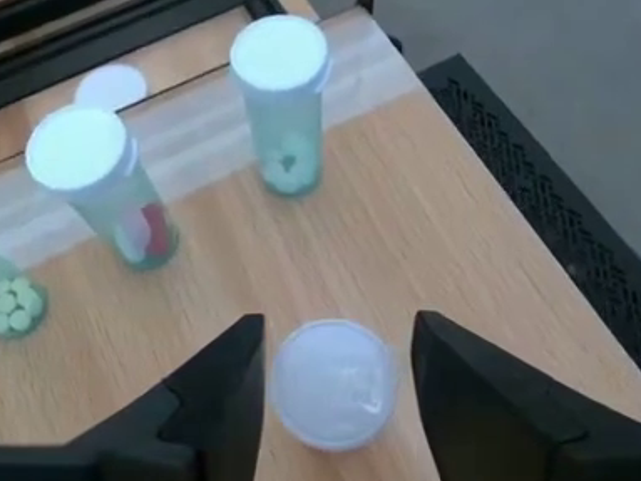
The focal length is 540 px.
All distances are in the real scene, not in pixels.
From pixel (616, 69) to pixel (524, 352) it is 1.52 metres.
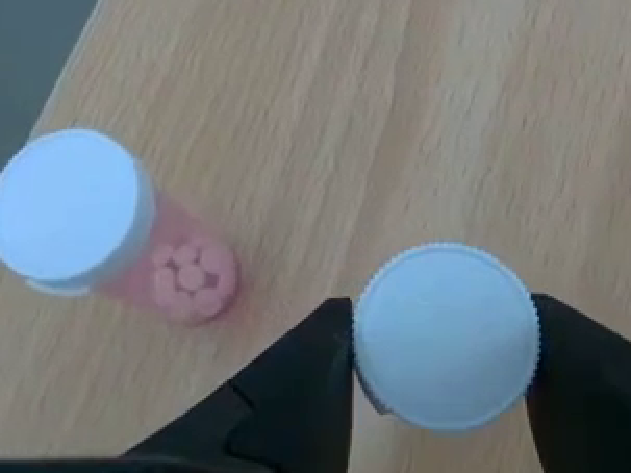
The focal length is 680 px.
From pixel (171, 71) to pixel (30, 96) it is 1.27 metres.
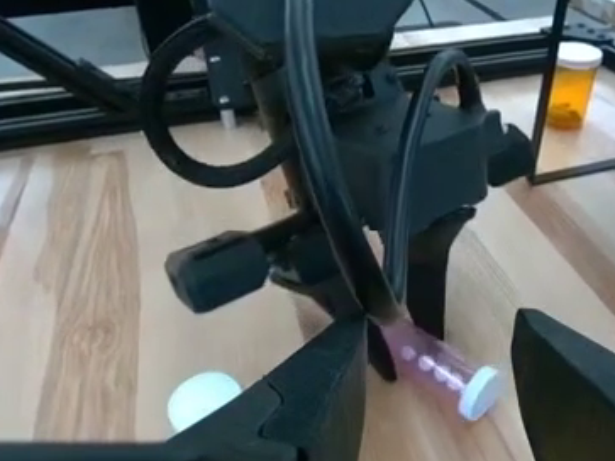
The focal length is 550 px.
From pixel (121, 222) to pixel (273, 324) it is 0.16 metres.
